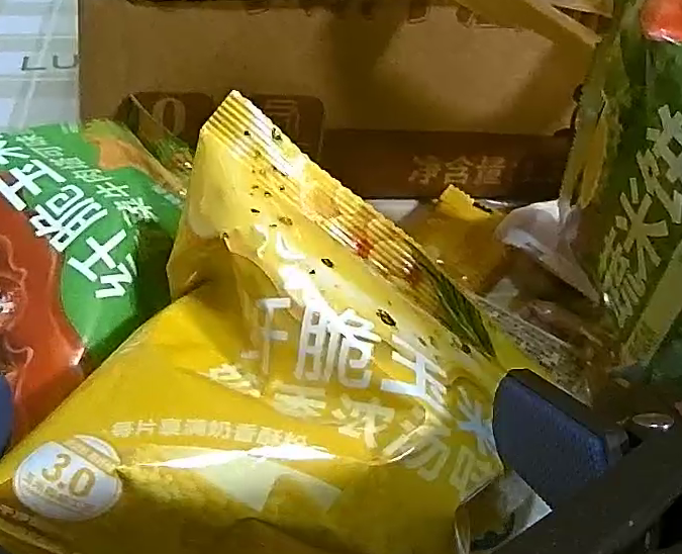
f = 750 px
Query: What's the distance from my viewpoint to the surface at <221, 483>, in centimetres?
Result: 12.4
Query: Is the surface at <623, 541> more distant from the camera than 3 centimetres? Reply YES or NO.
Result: YES
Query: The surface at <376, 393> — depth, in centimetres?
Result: 14.1
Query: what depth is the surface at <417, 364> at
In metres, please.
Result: 0.147
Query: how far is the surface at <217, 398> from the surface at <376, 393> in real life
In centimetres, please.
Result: 3.0
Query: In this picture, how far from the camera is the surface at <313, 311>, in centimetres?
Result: 14.3
